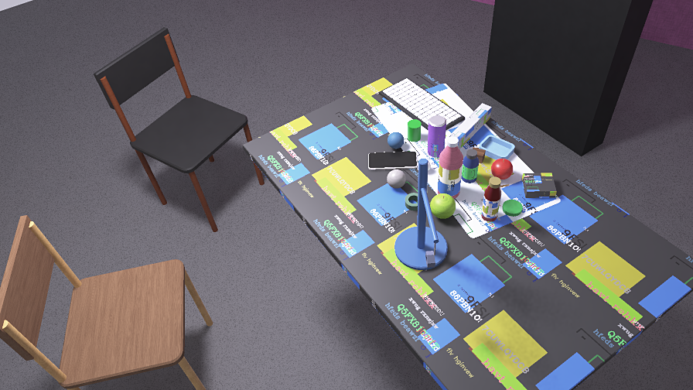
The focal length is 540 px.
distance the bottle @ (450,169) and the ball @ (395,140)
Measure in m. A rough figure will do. 0.3
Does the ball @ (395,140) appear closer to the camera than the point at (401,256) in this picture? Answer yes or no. No
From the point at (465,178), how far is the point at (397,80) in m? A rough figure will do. 0.6
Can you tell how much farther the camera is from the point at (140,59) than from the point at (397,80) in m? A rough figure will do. 0.5
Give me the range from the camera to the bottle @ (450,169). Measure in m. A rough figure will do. 1.5
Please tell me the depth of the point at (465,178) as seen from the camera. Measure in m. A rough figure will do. 1.6
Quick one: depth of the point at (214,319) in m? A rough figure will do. 2.4
